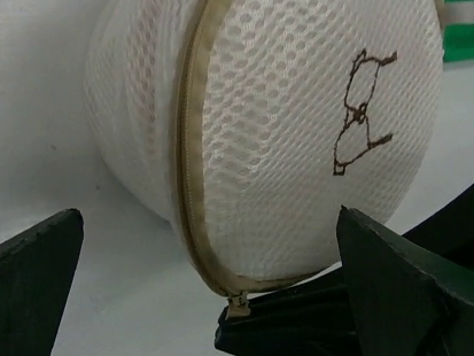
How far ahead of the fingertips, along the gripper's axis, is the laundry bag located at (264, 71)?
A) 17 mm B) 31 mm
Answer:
B
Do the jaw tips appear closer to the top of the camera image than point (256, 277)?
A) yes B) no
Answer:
A
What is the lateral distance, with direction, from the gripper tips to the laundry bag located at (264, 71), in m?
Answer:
Right: 0.016 m
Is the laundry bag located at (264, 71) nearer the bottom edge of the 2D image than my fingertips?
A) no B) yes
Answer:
A
